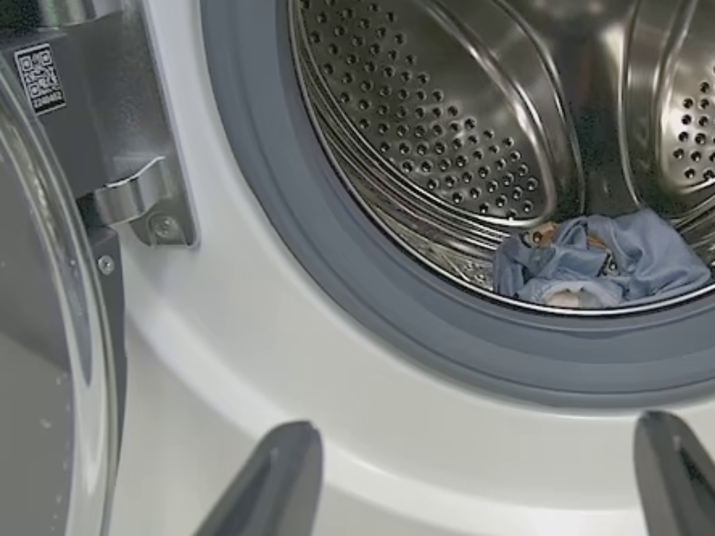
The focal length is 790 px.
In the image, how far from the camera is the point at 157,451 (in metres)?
0.391

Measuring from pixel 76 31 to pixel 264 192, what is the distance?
0.089 meters

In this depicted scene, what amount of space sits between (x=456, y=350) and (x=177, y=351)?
0.124m

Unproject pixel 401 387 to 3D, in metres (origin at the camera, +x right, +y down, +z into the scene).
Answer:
(0.021, 0.058, 0.379)

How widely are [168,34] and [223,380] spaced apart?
155 mm

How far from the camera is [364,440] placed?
15.60 inches

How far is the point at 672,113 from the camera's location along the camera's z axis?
1.912 ft

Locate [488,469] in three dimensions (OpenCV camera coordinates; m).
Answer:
(0.066, 0.103, 0.397)

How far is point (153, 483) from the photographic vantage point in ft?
1.324

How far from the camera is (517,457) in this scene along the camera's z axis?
39.1 cm

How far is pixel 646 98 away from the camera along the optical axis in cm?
58.2

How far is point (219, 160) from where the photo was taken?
0.334 meters

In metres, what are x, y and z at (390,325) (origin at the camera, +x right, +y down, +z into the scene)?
(0.015, 0.027, 0.365)

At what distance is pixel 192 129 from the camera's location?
329 millimetres

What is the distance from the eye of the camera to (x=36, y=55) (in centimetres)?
27.4

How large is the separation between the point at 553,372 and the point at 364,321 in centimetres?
9.2

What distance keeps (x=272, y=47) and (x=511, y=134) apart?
13.12 inches
